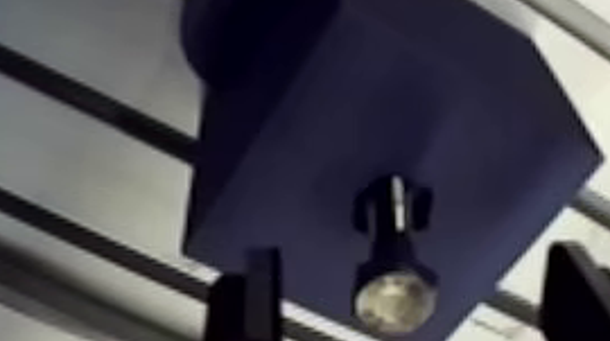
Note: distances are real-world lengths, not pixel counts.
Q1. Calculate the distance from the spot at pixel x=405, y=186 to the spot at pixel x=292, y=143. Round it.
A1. 3 centimetres

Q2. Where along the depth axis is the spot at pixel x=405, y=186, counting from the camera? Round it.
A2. 20 centimetres

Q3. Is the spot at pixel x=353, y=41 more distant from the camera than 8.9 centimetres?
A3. Yep

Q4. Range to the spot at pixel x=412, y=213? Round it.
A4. 20 centimetres

